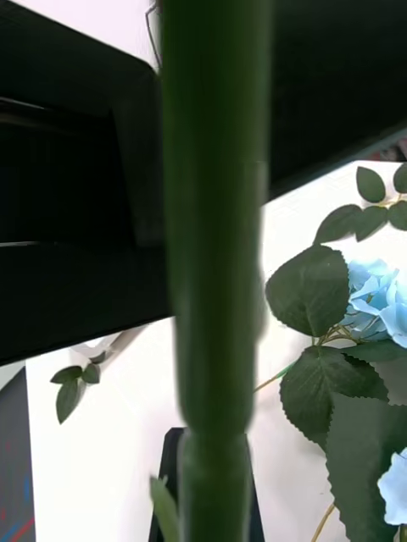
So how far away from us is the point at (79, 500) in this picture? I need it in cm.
The point at (79, 500) sits 44.0cm from the camera.
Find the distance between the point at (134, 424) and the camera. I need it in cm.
The camera sees the point at (134, 424) at a depth of 46.7cm.
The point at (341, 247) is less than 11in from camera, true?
No.
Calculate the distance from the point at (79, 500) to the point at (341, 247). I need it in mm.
A string stretched from the point at (79, 500) to the point at (341, 247) would measure 488mm.
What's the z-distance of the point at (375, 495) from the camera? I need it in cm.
Along the camera's viewing axis, the point at (375, 495) is 18.6cm out.
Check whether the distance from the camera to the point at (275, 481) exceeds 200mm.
Yes.
